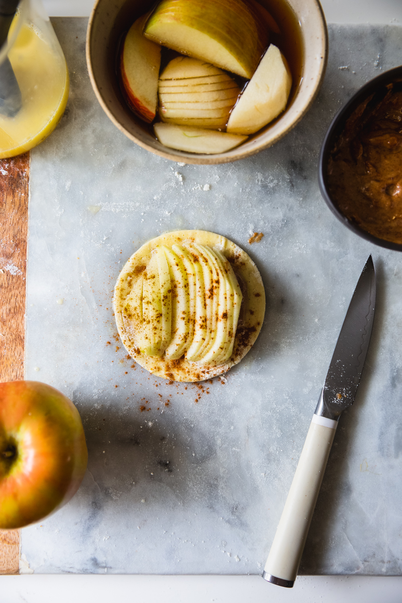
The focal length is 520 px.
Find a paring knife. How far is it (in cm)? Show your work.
Pixel: (323, 432)
Edge pixels: (274, 584), (371, 258)
Span in pixels = √((371 − 274)² + (584 − 258)²) = 340 px
Actual span ≈ 19.7 cm
Depth = focal length × actual span / span in pixels = 520 × 19.7 / 340 = 30.1 cm
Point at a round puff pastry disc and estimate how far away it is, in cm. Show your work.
Pixel: (244, 319)
Edge pixels: (121, 338), (260, 276)
Span in pixels = √((260 − 121)² + (338 − 276)²) = 152 px
Actual span ≈ 9.3 cm
Depth = focal length × actual span / span in pixels = 520 × 9.3 / 152 = 31.8 cm
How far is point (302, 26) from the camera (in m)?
0.27
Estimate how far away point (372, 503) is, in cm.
31.4
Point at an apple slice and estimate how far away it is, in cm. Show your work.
Pixel: (207, 301)
Edge pixels: (197, 361), (201, 245)
Span in pixels = √((201 − 197)² + (361 − 245)²) = 116 px
Actual span ≈ 6.7 cm
Depth = focal length × actual span / span in pixels = 520 × 6.7 / 116 = 30.0 cm
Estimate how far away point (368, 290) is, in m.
0.31
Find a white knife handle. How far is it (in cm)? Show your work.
Pixel: (300, 504)
Edge pixels: (277, 583), (325, 418)
Span in pixels = √((325 − 277)² + (583 − 418)²) = 172 px
Actual span ≈ 9.9 cm
Depth = focal length × actual span / span in pixels = 520 × 9.9 / 172 = 29.9 cm
